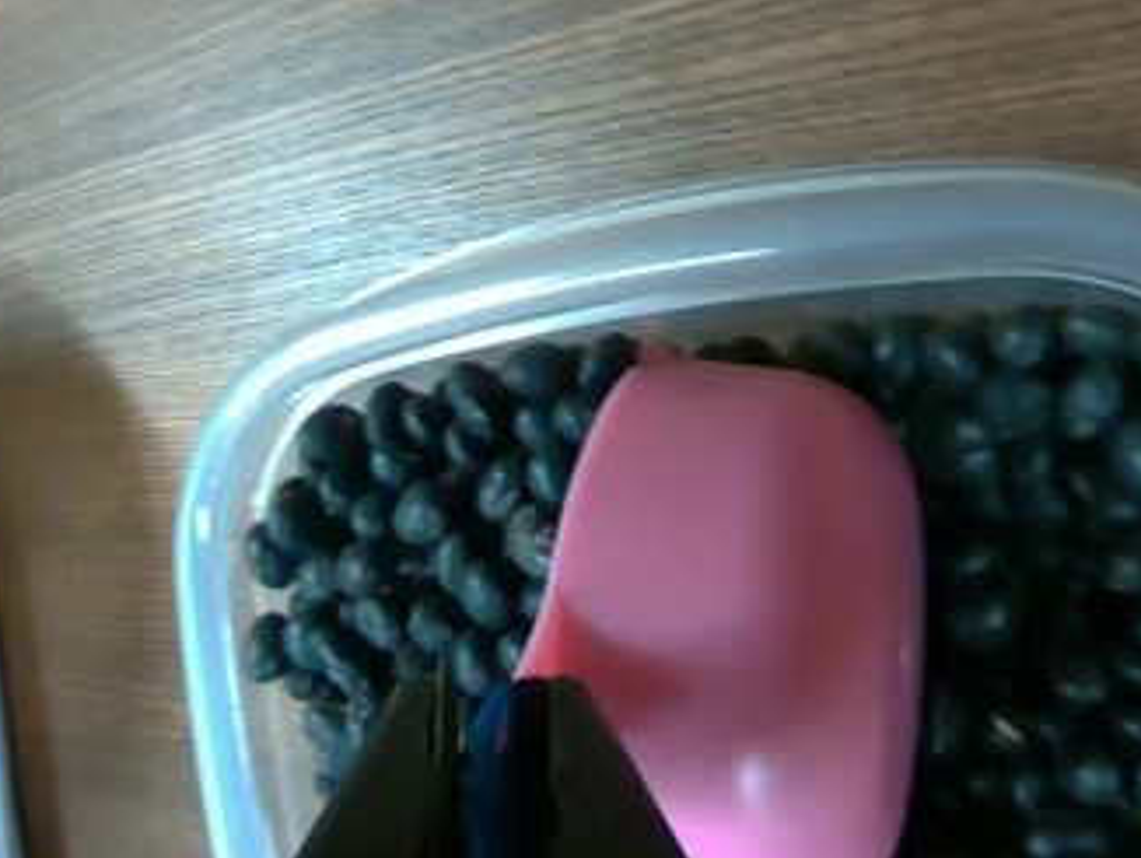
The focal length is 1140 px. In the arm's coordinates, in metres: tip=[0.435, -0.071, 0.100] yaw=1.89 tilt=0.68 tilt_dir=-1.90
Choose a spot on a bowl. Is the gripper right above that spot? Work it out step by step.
Bowl: pixel (792, 250)
Where the gripper would land: (862, 509)
Gap right in the picture: about 0.012 m (measured in the arm's xy plane; from this camera angle, the point appears left of the landing spot)
Gap up in the picture: about 0.041 m
Picture right, in the arm's axes = (cos(yaw), sin(yaw)) = (cos(1.89), sin(1.89)) = (-0.314, 0.949)
Picture up, in the arm's axes = (-sin(yaw), cos(yaw)) = (-0.949, -0.314)
Move = gap right * picture right + gap up * picture up = 0.012 * (-0.314, 0.949) + 0.041 * (-0.949, -0.314) = (-0.043, -0.001) m
Goal = tip + move = (0.435, -0.071) + (-0.043, -0.001) = (0.392, -0.072) m
Length of the move = sqrt((-0.043)^2 + (-0.001)^2) = 0.043 m
Lined up (within 0.02 m)? 0.043 >= 0.02, so no
